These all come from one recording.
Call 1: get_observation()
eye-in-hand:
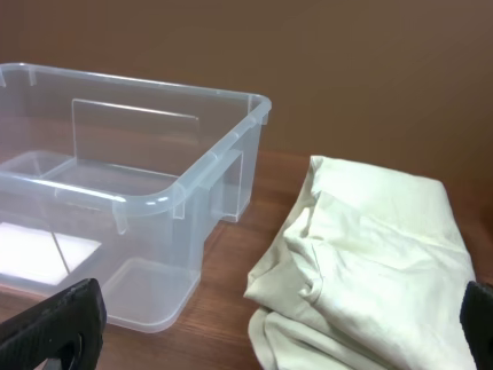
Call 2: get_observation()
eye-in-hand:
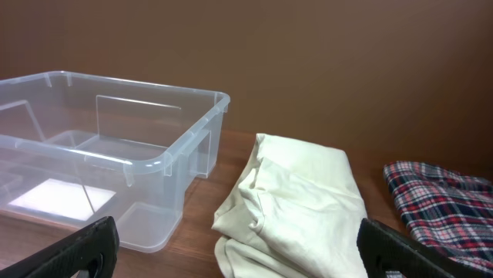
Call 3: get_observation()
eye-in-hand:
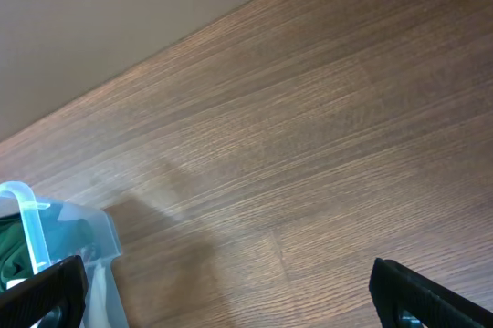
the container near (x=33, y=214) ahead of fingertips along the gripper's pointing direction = 7.9 centimetres
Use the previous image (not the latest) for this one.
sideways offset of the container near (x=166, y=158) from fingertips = left: 7.9 centimetres
